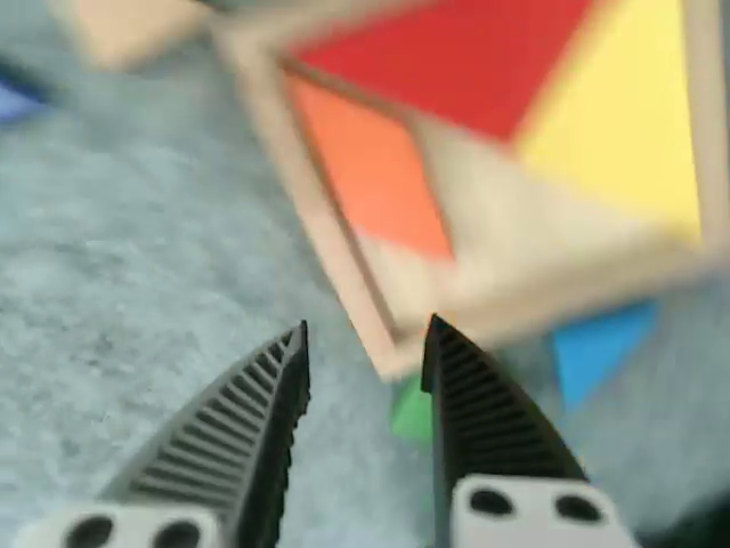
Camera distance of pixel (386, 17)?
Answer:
Looks like 13.4 cm.
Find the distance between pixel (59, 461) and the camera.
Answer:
Around 21.4 cm.
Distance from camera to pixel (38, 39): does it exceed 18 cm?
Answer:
No.
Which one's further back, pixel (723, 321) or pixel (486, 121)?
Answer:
Pixel (723, 321), by depth.
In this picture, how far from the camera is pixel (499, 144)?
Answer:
15.2 cm or so.
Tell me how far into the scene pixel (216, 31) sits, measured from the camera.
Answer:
Looks like 14.0 cm.
